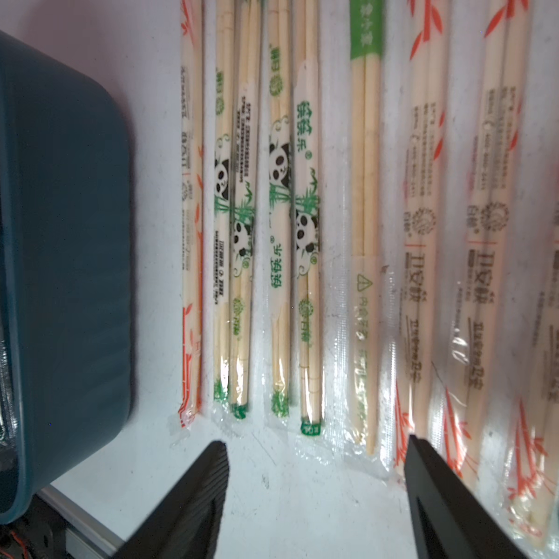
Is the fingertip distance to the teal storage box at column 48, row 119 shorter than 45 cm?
yes
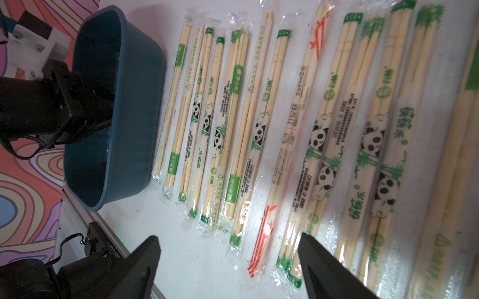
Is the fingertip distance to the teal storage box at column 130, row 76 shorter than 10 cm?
no
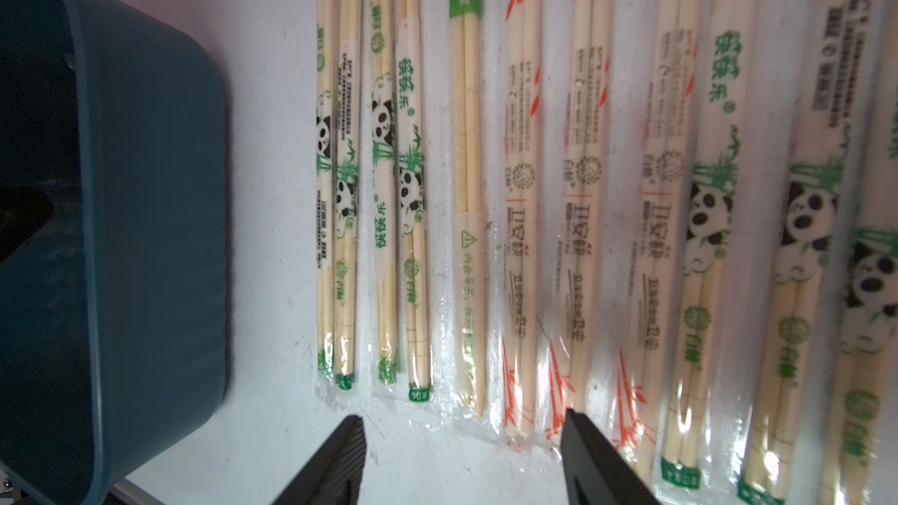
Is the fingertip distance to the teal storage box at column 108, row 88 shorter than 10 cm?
no
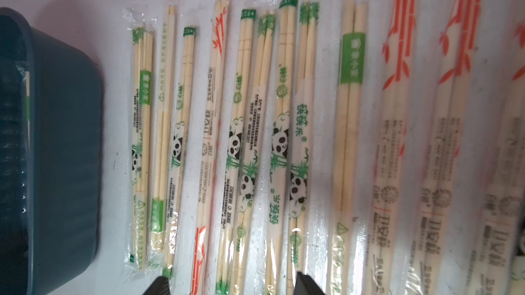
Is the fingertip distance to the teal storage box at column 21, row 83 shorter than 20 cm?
no
